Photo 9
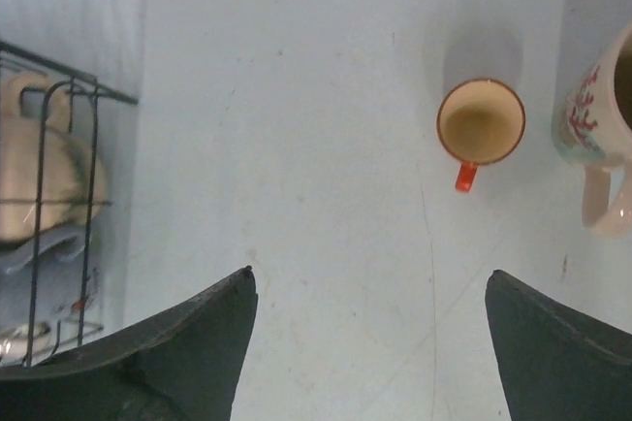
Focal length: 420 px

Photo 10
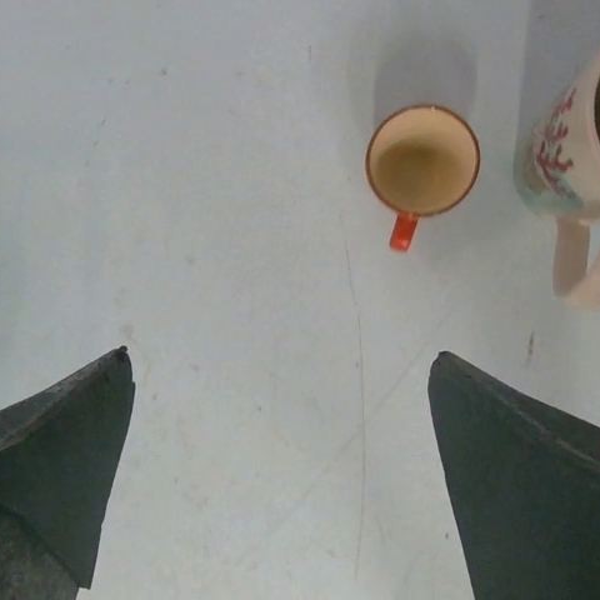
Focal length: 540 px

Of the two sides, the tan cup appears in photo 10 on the right.
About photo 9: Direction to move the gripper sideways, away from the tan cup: left.
